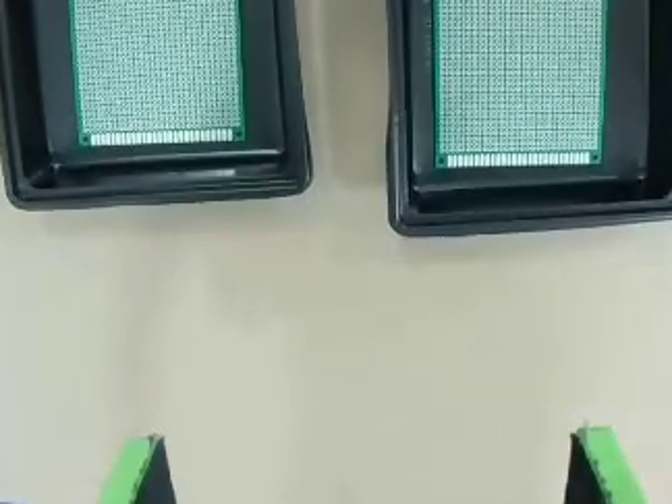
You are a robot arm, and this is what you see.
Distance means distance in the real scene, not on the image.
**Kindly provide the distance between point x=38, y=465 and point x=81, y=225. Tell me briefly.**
Best guess: 156 mm.

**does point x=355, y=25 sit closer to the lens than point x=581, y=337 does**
Yep.

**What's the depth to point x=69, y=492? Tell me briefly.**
Close to 410 mm.

